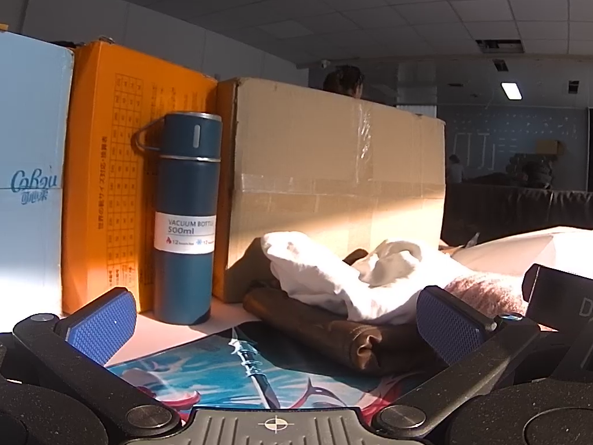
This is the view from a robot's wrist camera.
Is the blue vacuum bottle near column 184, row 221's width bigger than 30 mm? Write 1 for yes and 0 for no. 1
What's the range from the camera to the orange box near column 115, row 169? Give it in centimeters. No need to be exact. 42 cm.
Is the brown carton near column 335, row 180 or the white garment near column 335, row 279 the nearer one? The white garment.
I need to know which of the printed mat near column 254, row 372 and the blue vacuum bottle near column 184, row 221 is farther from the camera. The blue vacuum bottle.
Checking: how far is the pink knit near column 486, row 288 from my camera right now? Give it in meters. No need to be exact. 0.31 m.
